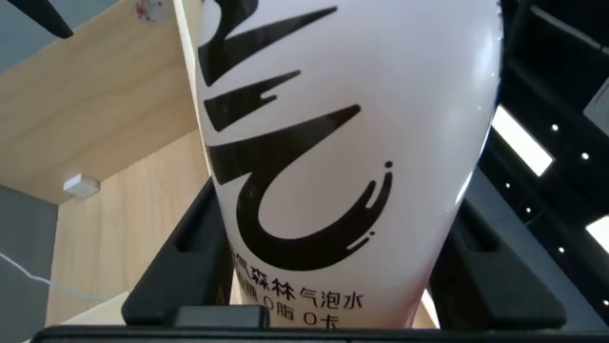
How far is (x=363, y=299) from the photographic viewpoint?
0.077 m

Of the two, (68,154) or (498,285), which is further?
(68,154)

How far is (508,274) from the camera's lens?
0.073 meters

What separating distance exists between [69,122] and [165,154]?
30.9cm

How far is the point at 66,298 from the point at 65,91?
0.660 metres

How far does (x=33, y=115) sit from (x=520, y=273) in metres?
1.243

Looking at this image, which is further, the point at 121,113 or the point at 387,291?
the point at 121,113

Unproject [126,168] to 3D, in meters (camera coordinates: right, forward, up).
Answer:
(-0.686, 1.226, 0.011)

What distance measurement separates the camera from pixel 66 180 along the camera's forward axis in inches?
46.01

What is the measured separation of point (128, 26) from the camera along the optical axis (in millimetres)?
856

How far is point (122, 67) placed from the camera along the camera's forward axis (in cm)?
92.9

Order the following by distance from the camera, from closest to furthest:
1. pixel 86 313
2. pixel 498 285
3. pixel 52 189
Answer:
pixel 498 285 < pixel 86 313 < pixel 52 189

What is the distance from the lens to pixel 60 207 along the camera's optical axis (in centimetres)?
124.7

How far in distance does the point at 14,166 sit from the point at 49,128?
21.2cm

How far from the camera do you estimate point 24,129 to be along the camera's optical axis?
970 millimetres

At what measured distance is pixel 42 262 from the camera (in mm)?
1082

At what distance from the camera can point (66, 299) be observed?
1.018 m

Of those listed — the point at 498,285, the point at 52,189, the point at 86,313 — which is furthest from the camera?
the point at 52,189

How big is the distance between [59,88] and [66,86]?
0.020 m

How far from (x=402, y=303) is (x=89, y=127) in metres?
1.215

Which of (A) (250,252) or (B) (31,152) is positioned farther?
(B) (31,152)

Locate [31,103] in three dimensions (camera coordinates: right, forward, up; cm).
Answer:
(-79.0, 91.9, 19.8)

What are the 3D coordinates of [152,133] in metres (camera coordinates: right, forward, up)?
(-0.543, 1.145, 0.135)
